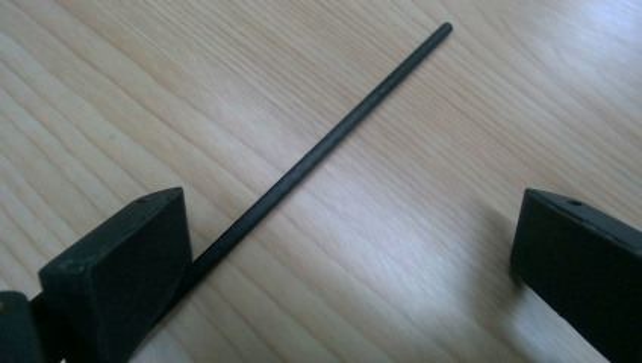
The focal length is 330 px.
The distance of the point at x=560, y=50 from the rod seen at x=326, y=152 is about 10 cm.
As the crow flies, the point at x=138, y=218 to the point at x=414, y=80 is 10 cm.
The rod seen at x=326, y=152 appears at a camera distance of 11 cm.
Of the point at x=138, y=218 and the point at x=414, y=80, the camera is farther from the point at x=414, y=80.
